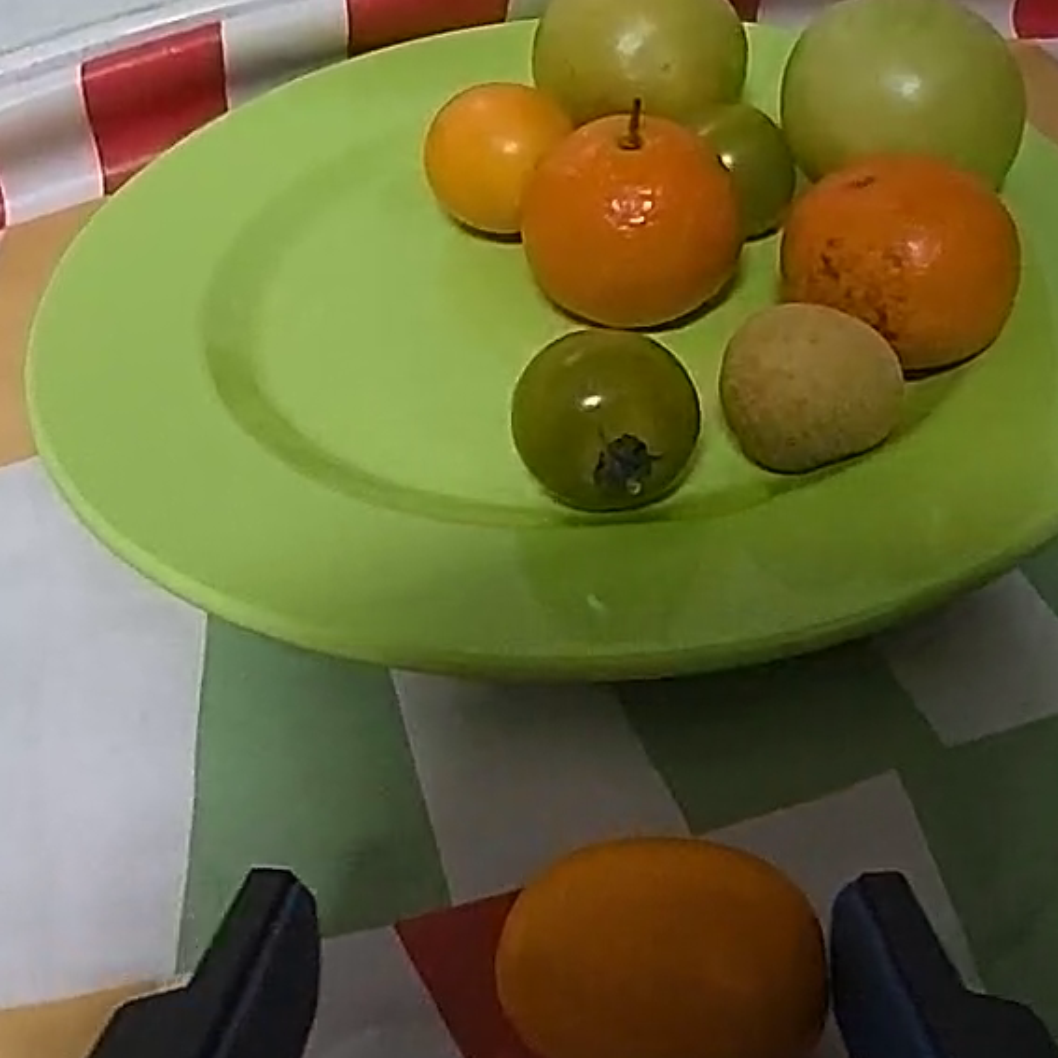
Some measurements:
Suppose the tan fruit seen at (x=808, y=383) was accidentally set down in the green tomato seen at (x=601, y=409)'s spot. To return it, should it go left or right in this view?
Right.
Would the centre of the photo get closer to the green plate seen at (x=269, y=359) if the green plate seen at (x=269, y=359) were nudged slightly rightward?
Yes.
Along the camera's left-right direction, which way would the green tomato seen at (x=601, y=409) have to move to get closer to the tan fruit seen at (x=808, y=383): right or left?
Right.
